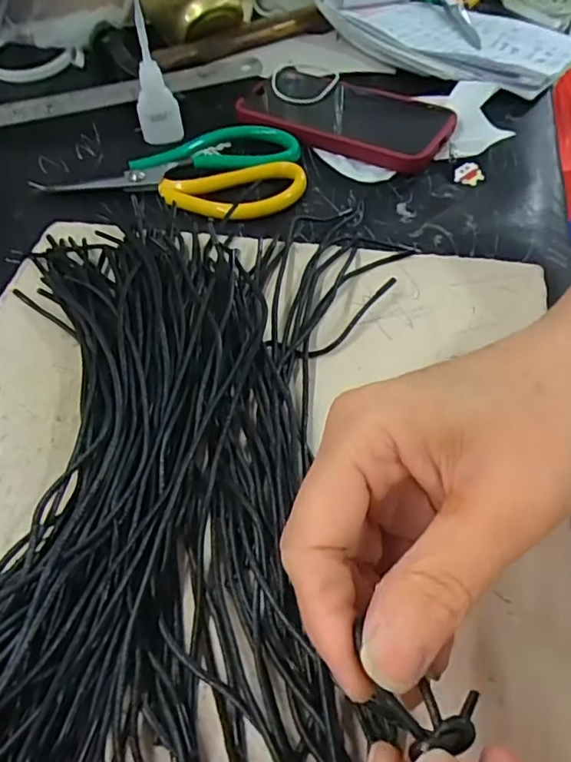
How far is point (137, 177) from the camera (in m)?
0.415
